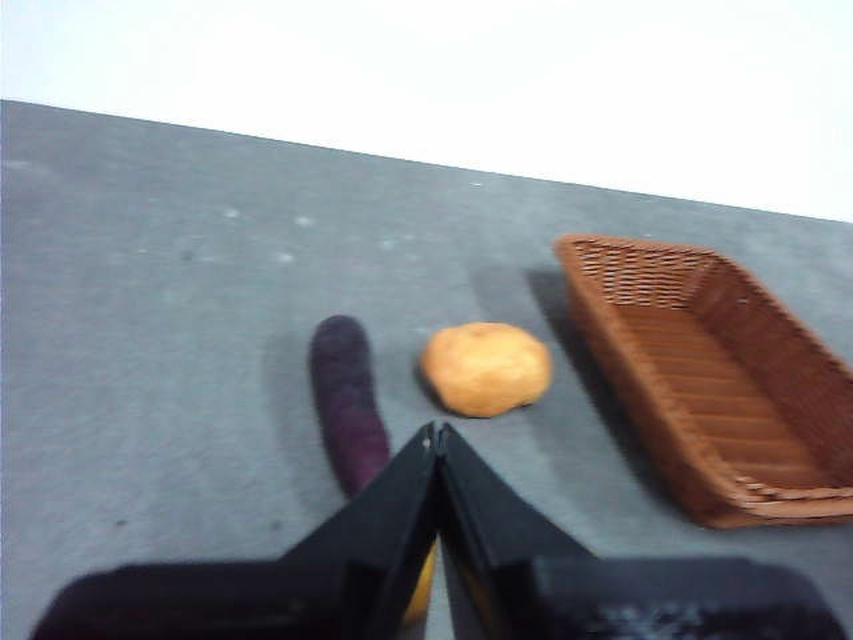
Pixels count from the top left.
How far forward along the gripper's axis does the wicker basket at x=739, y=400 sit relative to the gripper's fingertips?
about 0.327 m
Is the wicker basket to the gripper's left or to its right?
right
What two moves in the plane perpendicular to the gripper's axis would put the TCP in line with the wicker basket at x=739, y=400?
right by 0.246 m, then down by 0.163 m
